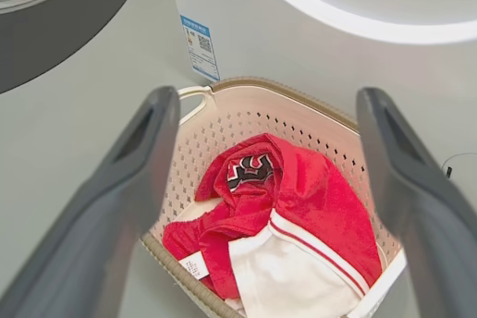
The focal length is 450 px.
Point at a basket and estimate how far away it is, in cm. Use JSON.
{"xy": [248, 107], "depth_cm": 57.1}
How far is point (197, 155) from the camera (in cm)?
57.2
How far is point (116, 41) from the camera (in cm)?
93.5
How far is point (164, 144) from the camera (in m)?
0.096
